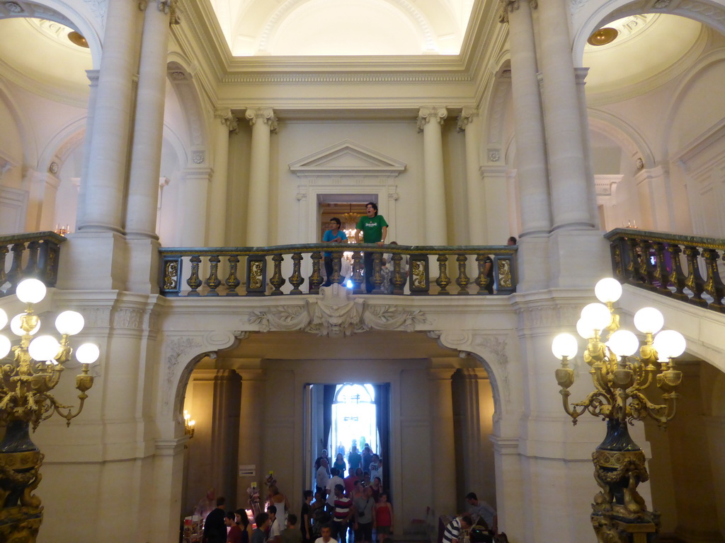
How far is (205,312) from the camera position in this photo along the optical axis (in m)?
7.93

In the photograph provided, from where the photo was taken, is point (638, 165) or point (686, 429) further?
point (638, 165)

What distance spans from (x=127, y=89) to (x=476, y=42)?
24.3 feet

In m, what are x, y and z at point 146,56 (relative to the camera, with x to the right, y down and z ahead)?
(-3.38, -3.36, 8.58)

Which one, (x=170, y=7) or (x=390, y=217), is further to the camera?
(x=390, y=217)

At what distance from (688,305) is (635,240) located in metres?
1.21

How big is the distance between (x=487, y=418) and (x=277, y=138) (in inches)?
324

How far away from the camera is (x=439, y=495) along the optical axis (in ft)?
37.5

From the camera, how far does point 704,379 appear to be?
936 centimetres

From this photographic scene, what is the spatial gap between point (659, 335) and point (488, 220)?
8.36m

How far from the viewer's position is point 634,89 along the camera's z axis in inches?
530

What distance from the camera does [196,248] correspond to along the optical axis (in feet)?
26.6

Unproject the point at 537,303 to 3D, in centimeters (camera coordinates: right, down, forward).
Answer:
(234, 43, 735)

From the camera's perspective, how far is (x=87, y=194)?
778 centimetres

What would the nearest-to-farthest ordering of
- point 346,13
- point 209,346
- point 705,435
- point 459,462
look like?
point 209,346
point 705,435
point 459,462
point 346,13

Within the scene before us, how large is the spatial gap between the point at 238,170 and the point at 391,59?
4544mm

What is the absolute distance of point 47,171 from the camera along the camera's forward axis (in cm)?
1395

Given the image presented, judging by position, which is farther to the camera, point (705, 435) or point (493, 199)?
point (493, 199)

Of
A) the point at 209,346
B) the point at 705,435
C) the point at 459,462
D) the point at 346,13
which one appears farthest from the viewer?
the point at 346,13

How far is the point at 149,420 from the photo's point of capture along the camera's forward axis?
24.6 ft

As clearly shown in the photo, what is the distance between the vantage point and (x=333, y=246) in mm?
7875

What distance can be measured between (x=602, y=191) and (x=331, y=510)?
11094 mm

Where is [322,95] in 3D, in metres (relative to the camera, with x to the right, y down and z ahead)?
(-0.96, -4.26, 13.20)
